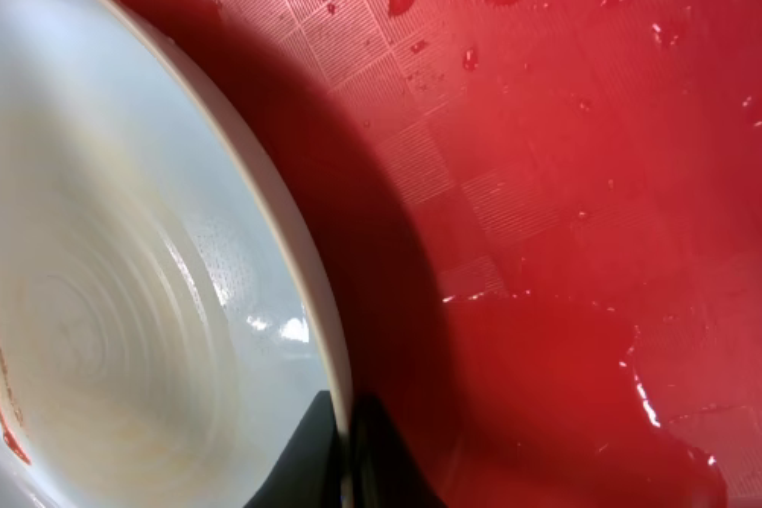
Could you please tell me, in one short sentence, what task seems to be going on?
The gripper seems to be handling a white dish by its rim, perhaps to pick it up or put it down.
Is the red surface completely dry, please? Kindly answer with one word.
No
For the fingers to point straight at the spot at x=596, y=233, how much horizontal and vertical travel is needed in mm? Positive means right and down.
[38, -40]
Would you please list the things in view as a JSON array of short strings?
["white dish", "red patterned surface", "puddle of liquid", "liquid droplets", "dark gripper fingers"]
